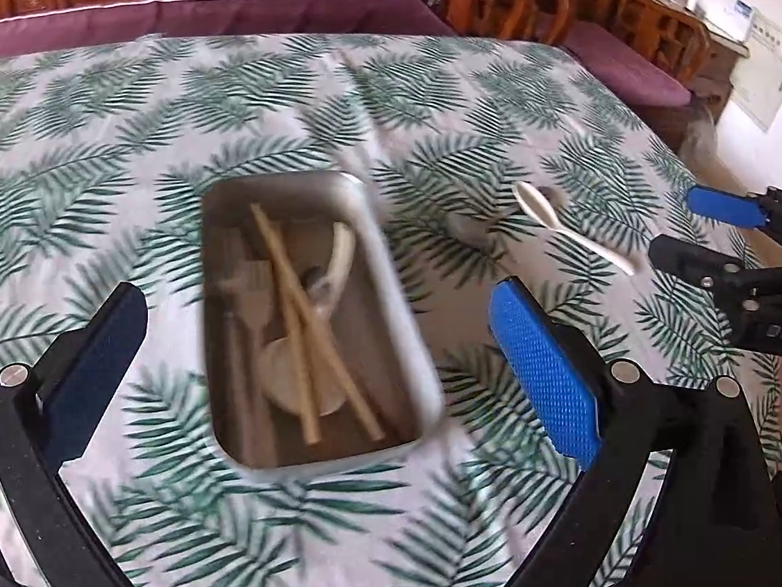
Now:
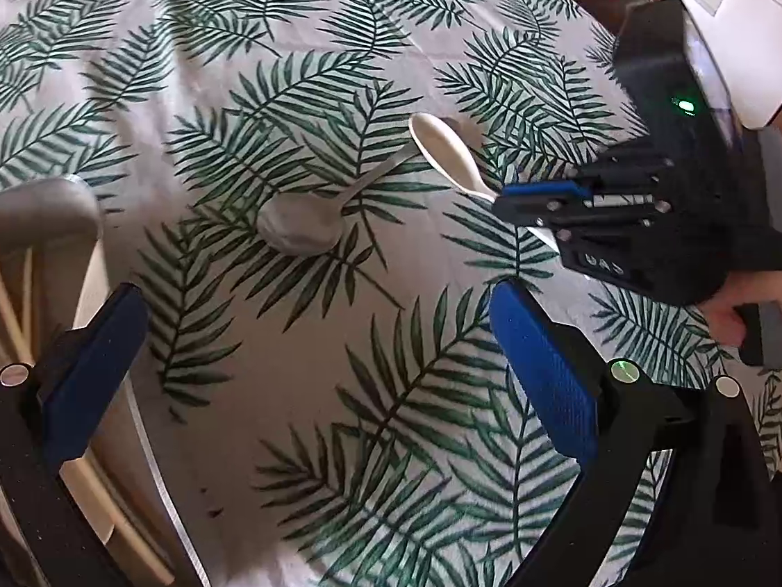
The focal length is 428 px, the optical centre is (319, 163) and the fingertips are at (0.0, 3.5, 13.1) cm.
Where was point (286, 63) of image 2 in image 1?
[445, 139]
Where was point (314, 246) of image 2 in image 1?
[475, 244]
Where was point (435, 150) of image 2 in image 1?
[530, 204]
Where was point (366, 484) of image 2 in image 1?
[503, 384]
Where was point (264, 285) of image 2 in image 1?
[444, 262]
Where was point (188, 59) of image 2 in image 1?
[378, 124]
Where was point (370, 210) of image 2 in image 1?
[503, 232]
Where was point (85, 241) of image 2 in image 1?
[325, 222]
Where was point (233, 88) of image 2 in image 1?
[413, 149]
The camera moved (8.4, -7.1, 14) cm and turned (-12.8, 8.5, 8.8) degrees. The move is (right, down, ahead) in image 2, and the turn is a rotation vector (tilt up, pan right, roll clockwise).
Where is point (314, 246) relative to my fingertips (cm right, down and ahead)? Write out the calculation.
In image 1: (475, 244)
Lens distortion: small
Without the rotation = (475, 244) rotated by (12.8, -8.5, -8.8) degrees = (408, 128)
Parallax in y = 128 − 246 = -118 px
Pixels from centre = 128 − 163 = -35 px
Depth = (focal length × move down − pixels from centre × move ahead) / parallax = (428 × (-7.1) − (-35) × 14) / (-118) = (-3038.8 − (-490)) / (-118) = -2548.8 / (-118) = 21.6 cm
Right of the camera = (x − centre x) × depth / focal length = (314 − 319) × 21.6 / 428 = -0.3 cm
Down from the camera = (y − centre y) × depth / focal length = (246 − 163) × 21.6 / 428 = 4.2 cm
From the fingertips = (right, down, depth) − fingertips = (-0.3, 4.2, 21.6) − (0.0, 3.5, 13.1) = (-0.3, 0.7, 8.5) cm
Would the fingertips close on that exact spot? no
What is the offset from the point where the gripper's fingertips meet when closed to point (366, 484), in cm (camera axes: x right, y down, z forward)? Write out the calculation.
In image 1: (503, 384)
Lens distortion: too large to triangulate
Depth by eye ≈ 15.3 cm
Right of the camera ≈ 2.1 cm
Down from the camera ≈ 14.5 cm
From the fingertips = (right, down, depth) − fingertips = (2.1, 14.5, 15.3) − (0.0, 3.5, 13.1) = (2.1, 11.0, 2.2) cm
Would the fingertips close on that exact spot? no
